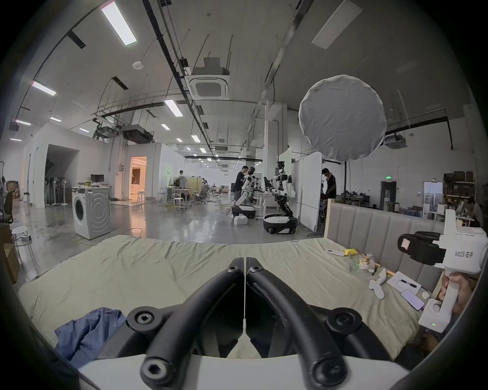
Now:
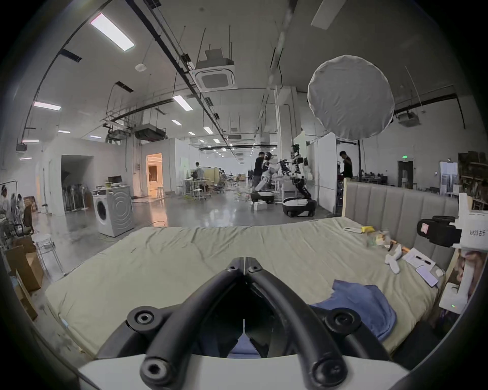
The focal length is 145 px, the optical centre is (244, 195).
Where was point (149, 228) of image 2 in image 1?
[124, 236]
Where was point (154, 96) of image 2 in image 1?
[147, 97]
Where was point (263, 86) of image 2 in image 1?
[255, 100]
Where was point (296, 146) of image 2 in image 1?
[282, 163]
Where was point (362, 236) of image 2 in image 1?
[345, 259]
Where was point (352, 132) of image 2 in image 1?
[340, 153]
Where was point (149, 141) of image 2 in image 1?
[136, 142]
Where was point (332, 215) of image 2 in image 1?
[313, 234]
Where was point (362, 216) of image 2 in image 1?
[345, 238]
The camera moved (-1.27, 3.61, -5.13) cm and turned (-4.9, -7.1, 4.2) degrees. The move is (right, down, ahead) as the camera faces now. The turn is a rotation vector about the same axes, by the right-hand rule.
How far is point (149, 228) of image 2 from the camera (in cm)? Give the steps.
In image 1: (124, 236)
Lens distortion: too large to triangulate
Depth by eye ~ 113.1 cm
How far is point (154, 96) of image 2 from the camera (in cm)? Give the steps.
In image 1: (147, 97)
Lens distortion: too large to triangulate
Depth by eye ~ 487.5 cm
